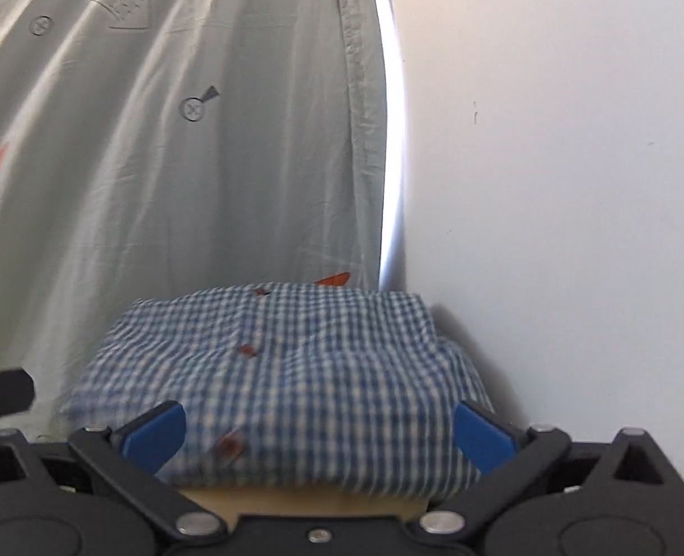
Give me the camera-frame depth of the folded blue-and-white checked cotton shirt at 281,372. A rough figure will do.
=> around 0.27 meters
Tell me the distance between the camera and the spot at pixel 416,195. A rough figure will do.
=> around 0.48 meters
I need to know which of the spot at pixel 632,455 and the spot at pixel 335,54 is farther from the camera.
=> the spot at pixel 335,54
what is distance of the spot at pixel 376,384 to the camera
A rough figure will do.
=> around 0.27 meters
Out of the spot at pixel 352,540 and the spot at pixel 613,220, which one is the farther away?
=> the spot at pixel 613,220
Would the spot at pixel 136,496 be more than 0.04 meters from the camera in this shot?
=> yes
